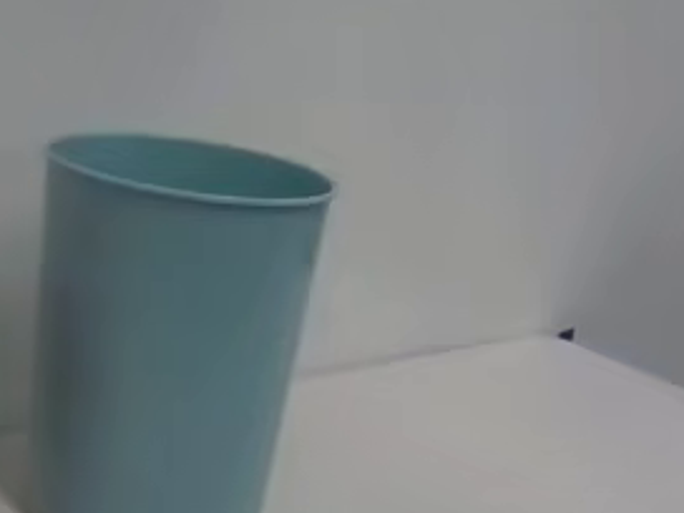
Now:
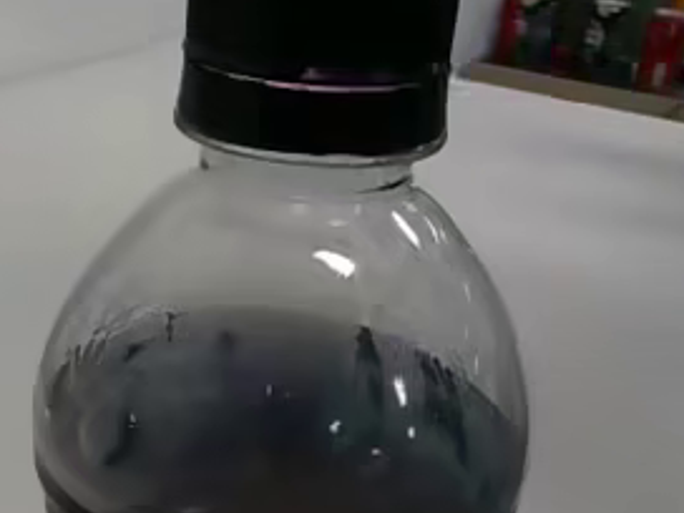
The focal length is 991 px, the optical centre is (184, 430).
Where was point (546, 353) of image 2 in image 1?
out of view
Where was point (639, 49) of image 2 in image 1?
out of view
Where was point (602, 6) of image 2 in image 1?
out of view
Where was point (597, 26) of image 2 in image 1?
out of view
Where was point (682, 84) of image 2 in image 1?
out of view
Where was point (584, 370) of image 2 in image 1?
out of view
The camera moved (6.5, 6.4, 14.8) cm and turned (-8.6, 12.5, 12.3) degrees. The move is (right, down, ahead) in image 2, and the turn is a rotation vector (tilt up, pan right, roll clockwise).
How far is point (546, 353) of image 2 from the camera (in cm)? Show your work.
Match in image 1: out of view, so can't triangulate
Estimated depth ≈ 43.3 cm
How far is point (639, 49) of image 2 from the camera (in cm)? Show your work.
Match in image 1: out of view, so can't triangulate
Estimated depth ≈ 158.1 cm
